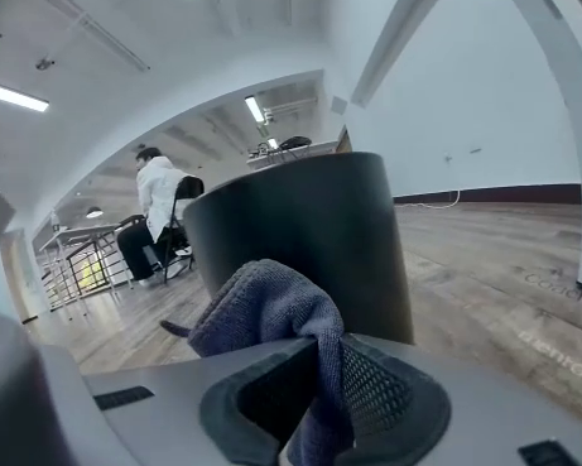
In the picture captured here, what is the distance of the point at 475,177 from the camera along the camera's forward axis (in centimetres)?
82.6

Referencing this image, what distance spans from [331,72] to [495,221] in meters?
2.777

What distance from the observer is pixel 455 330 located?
0.189m

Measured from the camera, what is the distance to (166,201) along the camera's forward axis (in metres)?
1.425

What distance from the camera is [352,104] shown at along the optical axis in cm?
220.6

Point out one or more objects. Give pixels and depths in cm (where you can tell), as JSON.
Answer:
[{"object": "trash bin", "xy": [307, 249]}, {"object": "cloth", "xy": [275, 318], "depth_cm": 10.1}]

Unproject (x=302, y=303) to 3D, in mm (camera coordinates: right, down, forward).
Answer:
(5, 38, 99)

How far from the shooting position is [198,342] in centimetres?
10.8

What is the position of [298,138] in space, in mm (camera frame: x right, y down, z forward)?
(47, -847, 1612)

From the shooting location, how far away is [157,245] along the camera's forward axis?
165.8 centimetres

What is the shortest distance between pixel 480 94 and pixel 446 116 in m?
0.331

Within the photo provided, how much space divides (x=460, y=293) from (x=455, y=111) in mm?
1289

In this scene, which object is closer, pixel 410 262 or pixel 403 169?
pixel 410 262

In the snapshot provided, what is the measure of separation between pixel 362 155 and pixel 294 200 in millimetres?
60

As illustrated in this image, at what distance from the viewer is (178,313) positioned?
0.708 metres

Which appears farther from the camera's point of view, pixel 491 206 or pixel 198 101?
pixel 198 101

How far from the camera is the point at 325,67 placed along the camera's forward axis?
7.246ft

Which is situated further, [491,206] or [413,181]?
[413,181]
